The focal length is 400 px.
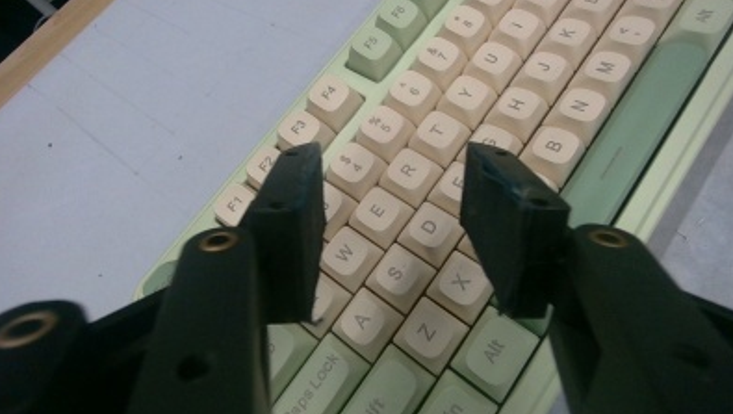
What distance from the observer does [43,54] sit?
1.064 feet

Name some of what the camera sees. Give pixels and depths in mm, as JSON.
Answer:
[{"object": "keyboard", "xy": [537, 91], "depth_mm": 149}]

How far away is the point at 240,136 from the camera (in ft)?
0.714

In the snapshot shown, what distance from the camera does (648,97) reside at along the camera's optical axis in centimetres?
13.5

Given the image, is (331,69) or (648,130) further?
(331,69)

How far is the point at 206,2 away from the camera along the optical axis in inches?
10.86

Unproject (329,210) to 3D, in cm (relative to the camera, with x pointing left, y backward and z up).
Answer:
(1.3, -14.5, -0.1)

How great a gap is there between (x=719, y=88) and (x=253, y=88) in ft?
0.694

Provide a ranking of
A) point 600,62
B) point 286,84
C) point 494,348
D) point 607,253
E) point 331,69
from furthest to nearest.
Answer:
1. point 286,84
2. point 331,69
3. point 600,62
4. point 494,348
5. point 607,253

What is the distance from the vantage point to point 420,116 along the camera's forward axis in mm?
155

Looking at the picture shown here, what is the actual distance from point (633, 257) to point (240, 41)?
24.6cm

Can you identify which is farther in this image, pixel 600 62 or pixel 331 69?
pixel 331 69

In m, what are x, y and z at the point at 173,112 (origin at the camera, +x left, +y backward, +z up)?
(0.115, -0.240, 0.056)

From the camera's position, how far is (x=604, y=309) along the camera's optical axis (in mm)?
62

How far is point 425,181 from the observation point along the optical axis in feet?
0.470

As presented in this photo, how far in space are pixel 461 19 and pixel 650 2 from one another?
0.230 ft

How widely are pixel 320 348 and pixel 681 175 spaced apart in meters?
0.133

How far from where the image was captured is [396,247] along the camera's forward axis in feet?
0.451
